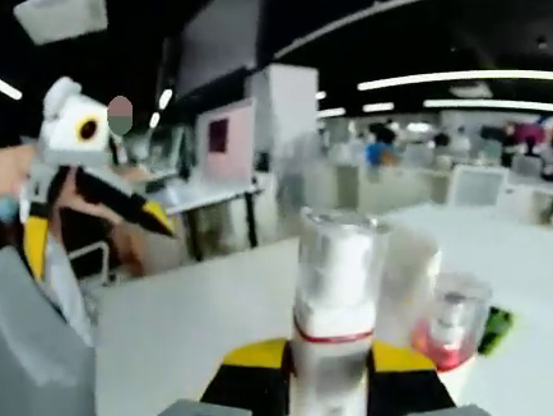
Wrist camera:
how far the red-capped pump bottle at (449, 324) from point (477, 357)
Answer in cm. 20.8
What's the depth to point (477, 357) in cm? 22.1
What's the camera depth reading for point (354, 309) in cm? 8.1
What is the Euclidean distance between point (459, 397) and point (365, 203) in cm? 294.6
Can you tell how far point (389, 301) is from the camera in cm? 17.7
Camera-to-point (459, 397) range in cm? 17.8
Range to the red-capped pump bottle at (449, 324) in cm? 11.8
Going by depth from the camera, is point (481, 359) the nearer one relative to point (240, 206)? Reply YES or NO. YES
